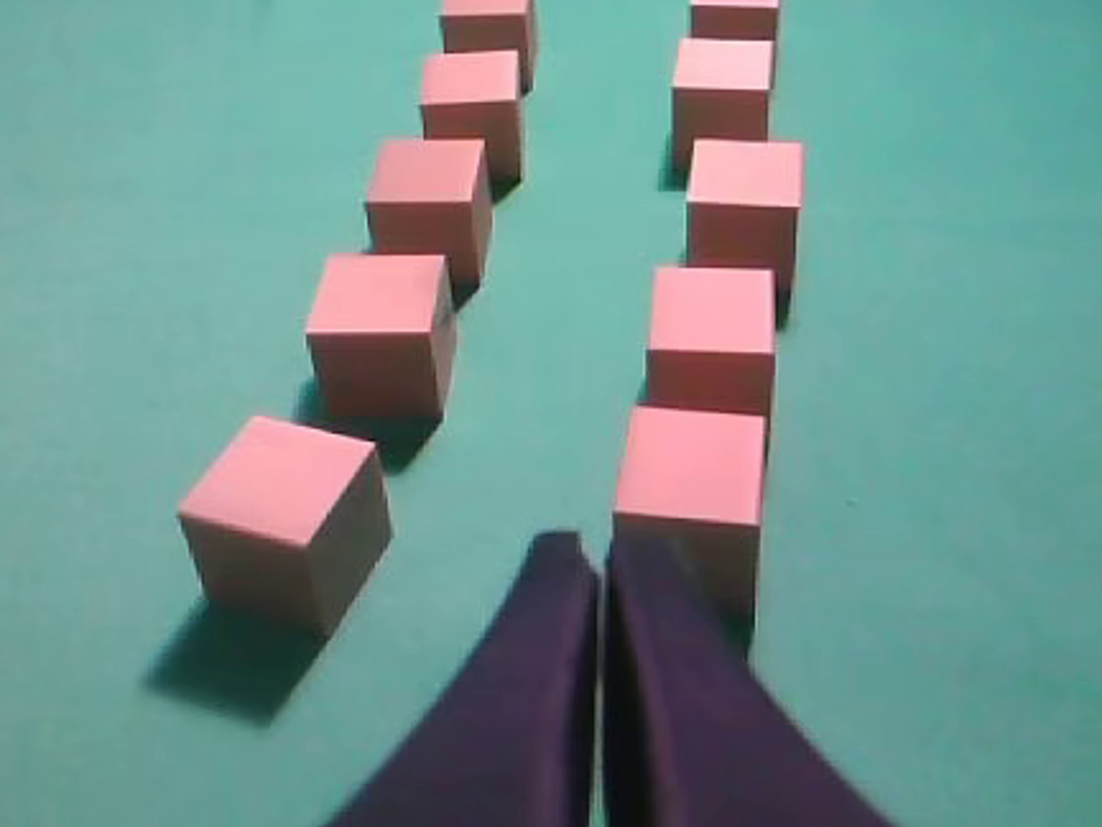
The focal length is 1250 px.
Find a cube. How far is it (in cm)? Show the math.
Pixel: (286, 529)
Edges: (189, 492), (380, 548)
Apparent span = √((380 - 189)² + (548 - 492)²) = 199 px
Actual span ≈ 4.2 cm
Distance = focal length · actual span / apparent span = 1250 · 4.2 / 199 = 26.4 cm
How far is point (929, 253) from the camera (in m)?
0.357
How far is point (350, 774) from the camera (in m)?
0.238
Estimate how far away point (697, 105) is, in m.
0.385
